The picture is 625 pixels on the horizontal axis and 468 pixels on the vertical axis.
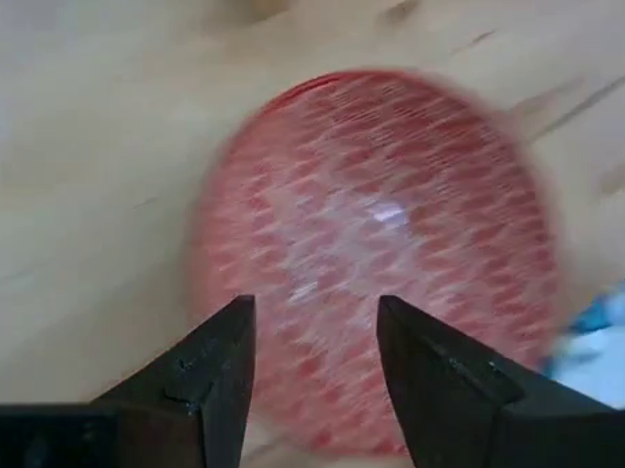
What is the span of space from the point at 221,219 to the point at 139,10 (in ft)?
0.353

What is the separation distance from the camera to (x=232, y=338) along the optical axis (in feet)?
0.261

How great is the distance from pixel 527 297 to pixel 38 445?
0.141 meters

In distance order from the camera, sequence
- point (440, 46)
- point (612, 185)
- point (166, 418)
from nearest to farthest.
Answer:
1. point (166, 418)
2. point (440, 46)
3. point (612, 185)

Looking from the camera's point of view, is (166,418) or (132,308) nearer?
(166,418)

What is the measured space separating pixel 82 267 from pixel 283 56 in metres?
0.121

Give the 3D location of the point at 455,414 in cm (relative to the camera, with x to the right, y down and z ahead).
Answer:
(2.2, 2.8, 7.0)

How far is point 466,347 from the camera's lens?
7.9 cm

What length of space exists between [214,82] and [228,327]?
0.129m

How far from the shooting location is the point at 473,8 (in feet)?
0.704

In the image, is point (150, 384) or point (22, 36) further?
point (22, 36)

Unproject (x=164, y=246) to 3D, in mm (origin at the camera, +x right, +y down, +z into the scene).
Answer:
(-60, 5, 173)

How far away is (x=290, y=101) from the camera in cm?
13.8

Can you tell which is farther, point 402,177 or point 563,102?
point 563,102

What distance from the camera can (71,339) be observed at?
163 millimetres

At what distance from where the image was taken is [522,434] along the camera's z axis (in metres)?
0.055

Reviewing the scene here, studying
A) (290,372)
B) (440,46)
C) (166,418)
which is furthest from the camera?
(440,46)

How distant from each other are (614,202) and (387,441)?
7.04 inches

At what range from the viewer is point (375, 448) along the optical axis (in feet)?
0.440

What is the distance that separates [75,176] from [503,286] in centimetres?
15.9

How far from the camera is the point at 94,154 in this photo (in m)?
0.168

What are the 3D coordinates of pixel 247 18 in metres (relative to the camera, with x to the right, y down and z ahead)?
(-0.028, -0.092, 0.185)

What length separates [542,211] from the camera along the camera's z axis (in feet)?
0.487
